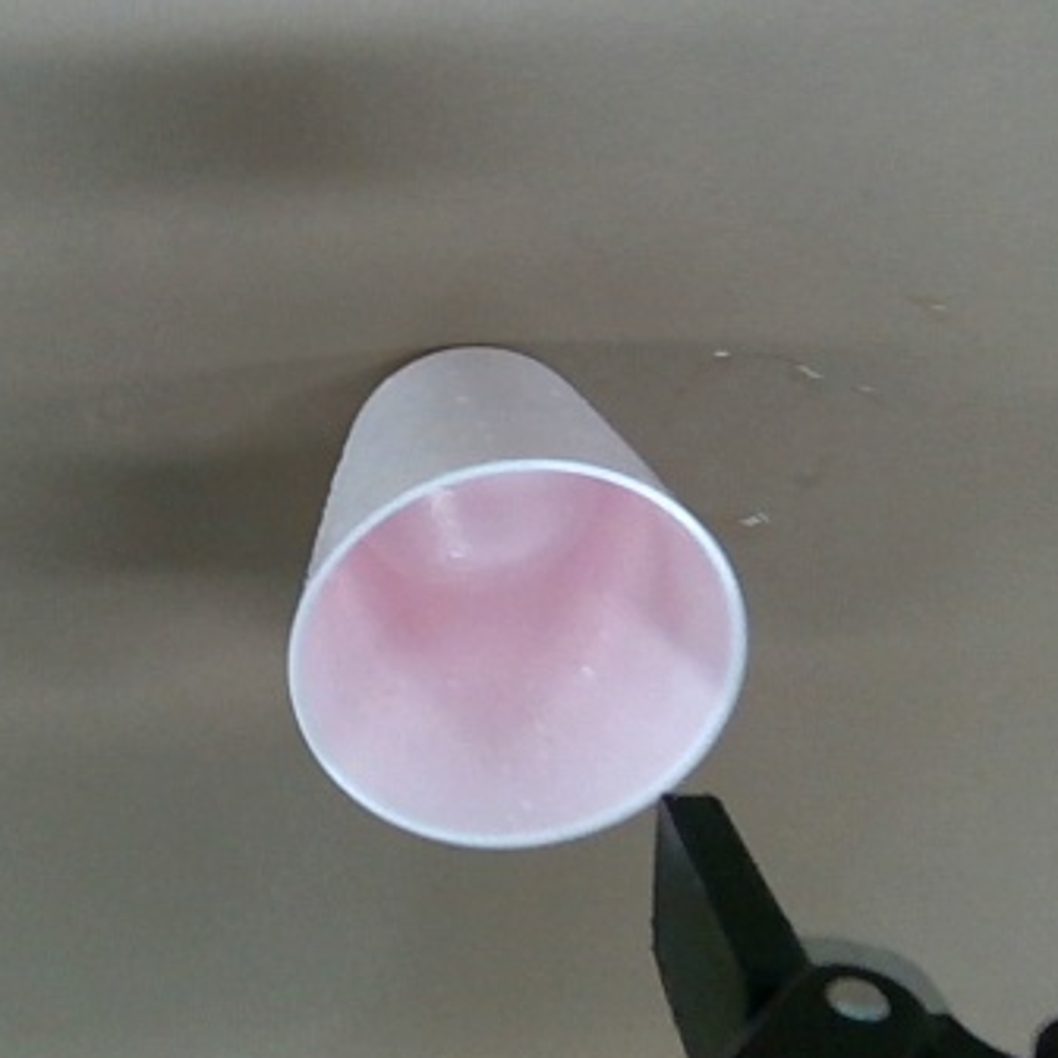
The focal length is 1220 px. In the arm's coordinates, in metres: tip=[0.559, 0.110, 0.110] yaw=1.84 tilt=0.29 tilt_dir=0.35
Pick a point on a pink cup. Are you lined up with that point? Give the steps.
Pink cup: at (599, 691)
Spot straight below the gripper: (312, 627)
Offset right in the picture: about 0.054 m
Offset up in the picture: about -0.029 m
Picture right, in the arm's axes = (cos(yaw), sin(yaw)) = (cos(1.84), sin(1.84)) = (-0.266, 0.964)
Picture up, in the arm's axes = (-sin(yaw), cos(yaw)) = (-0.964, -0.266)
Move = offset right * picture right + offset up * picture up = 0.054 * (-0.266, 0.964) + (-0.029) * (-0.964, -0.266) = (0.014, 0.060) m
Target = tip + move = (0.559, 0.110) + (0.014, 0.060) = (0.573, 0.170) m
Length of the move = sqrt(0.014^2 + 0.060^2) = 0.062 m
Lined up (within 0.02 m)? 0.062 >= 0.02, so no
